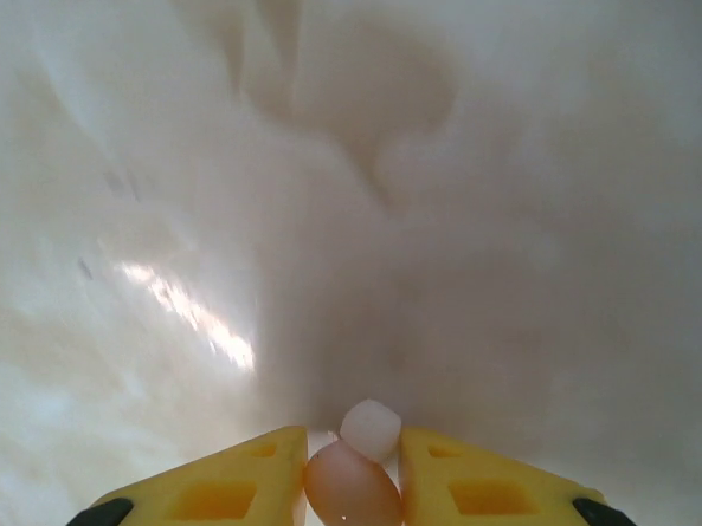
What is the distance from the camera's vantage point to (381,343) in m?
0.092

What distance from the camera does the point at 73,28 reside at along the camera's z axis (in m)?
0.083

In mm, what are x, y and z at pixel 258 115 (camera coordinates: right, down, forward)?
(-16, -26, 83)

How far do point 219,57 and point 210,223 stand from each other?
30 millimetres

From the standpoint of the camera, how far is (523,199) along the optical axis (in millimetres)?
82

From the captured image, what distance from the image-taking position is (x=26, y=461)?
0.108 metres

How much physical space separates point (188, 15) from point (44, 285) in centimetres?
6.1

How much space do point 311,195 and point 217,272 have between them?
2.4 cm

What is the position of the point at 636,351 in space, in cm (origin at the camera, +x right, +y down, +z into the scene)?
(5.4, 1.7, 8.7)

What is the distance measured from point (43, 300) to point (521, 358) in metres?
0.099

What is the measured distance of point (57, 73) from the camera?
0.279 ft

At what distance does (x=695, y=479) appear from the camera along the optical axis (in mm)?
92

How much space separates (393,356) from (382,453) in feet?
0.061

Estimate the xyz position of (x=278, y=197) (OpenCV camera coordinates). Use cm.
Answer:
(-1.3, -1.2, 8.7)

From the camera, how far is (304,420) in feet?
0.321

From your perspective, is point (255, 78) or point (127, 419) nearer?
point (255, 78)

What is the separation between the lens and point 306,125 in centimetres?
8.3

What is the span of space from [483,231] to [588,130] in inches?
0.94

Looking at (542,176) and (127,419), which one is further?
(127,419)

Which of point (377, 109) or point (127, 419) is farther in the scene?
point (127, 419)

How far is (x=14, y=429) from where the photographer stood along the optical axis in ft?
0.348
